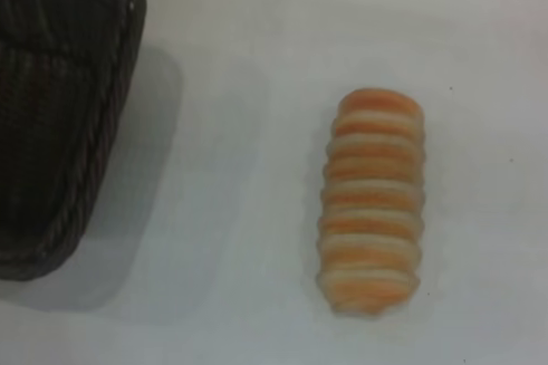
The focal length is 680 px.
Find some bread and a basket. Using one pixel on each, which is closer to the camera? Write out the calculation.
Bread: pixel (373, 199), depth ~ 40.4 cm
Basket: pixel (13, 130), depth ~ 47.8 cm
Comparison: 40.4 < 47.8
Closer: bread
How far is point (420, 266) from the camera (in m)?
0.432
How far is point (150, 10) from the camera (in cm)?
50.7
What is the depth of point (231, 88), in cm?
48.2
